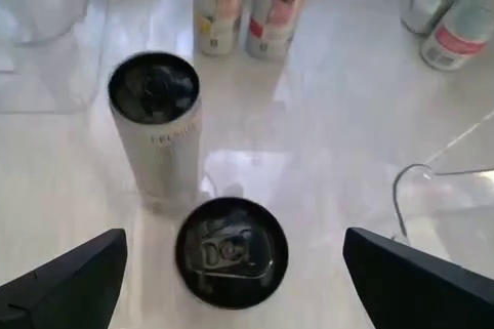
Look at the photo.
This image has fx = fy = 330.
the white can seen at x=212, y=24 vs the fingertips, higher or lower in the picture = higher
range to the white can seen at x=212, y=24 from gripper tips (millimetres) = 324
